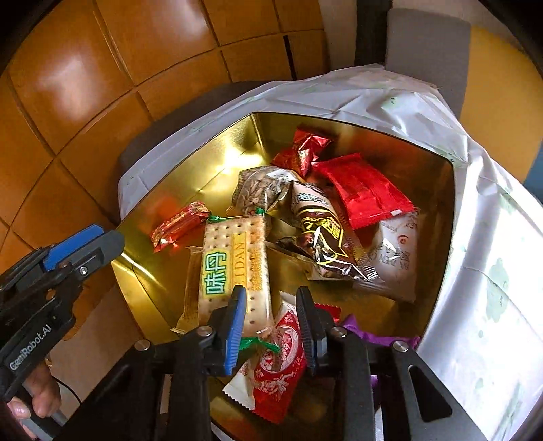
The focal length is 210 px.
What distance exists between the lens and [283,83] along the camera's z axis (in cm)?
48.1

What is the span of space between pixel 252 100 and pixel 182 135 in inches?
7.42

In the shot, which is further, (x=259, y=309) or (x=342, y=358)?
(x=259, y=309)

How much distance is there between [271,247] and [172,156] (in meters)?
0.334

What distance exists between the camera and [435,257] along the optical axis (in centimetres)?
12.4

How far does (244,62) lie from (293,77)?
344 mm

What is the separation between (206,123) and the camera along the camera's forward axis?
1.372 feet

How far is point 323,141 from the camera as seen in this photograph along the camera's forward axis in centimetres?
22.1

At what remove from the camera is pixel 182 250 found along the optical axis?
0.711 ft

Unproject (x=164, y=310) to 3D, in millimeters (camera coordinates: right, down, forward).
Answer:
(-106, 74, 180)

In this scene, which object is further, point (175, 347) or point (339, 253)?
point (339, 253)

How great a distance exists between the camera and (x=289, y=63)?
83.4 cm

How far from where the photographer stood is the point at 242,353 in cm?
12.8

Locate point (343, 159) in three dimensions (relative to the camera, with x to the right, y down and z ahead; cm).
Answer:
(8.5, -9.0, 22.1)

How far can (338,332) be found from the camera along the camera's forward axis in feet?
0.243

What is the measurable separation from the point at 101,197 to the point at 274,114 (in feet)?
2.516

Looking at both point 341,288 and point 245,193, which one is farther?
point 245,193

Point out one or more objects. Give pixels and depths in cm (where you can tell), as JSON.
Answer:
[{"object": "purple wrapper", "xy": [374, 335]}, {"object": "red-and-white packet", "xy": [275, 366], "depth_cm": 11.3}, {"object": "seed bag", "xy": [264, 186], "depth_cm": 19.5}, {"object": "brown pack", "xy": [321, 238], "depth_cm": 13.3}, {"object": "gold tin", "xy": [210, 162], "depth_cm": 26.0}, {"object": "white plastic cloth", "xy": [482, 238]}]
